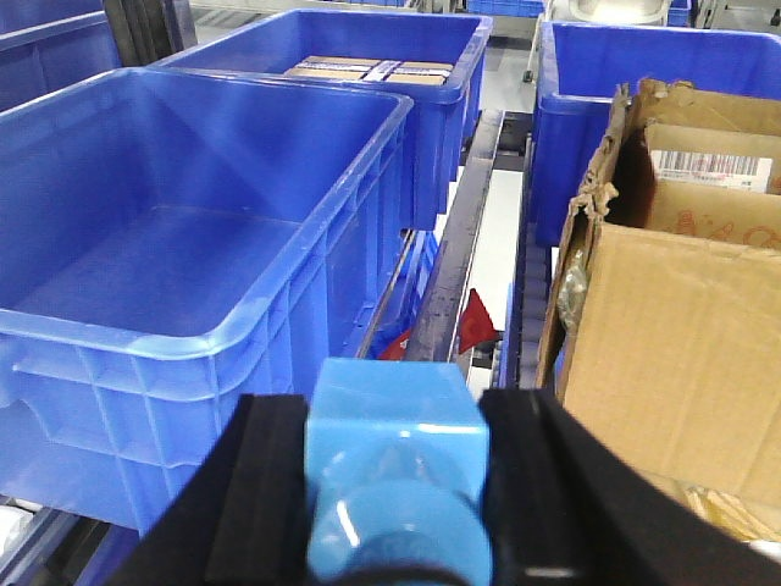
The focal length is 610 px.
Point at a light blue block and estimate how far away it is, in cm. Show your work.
Location: (391, 444)
Edges: (305, 471), (486, 471)
Apparent size = 486 − 305 = 181 px
True size ≈ 2.8 cm
Distance = focal length × true size ÷ apparent size = 610 × 2.8 ÷ 181 = 9.4 cm
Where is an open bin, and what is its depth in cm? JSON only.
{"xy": [183, 183], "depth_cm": 69.1}
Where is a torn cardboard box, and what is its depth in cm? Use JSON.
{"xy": [659, 342], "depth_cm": 30.9}
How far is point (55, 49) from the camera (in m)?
0.833
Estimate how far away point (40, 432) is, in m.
0.311
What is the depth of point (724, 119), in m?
0.510
